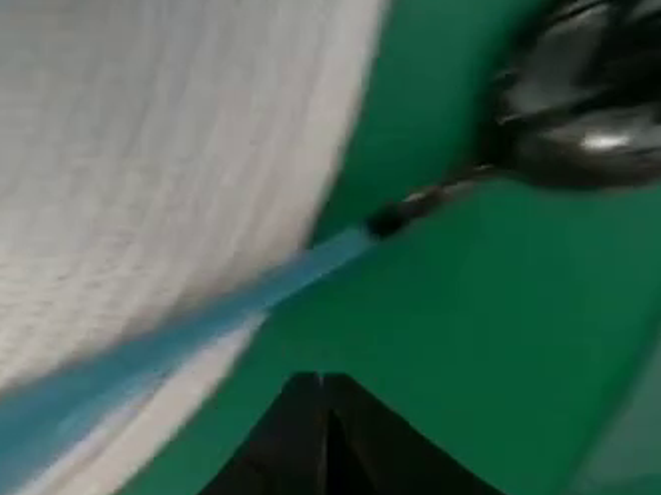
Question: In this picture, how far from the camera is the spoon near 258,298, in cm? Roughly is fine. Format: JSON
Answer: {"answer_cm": 13}

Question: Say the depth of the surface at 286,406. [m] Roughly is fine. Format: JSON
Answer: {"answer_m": 0.09}

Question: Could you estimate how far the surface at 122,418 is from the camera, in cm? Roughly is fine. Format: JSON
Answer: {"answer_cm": 14}

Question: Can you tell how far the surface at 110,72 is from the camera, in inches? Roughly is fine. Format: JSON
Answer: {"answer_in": 5}

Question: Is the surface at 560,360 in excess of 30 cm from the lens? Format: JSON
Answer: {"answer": false}

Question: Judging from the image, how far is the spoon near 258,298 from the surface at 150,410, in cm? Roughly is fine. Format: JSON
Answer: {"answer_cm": 4}

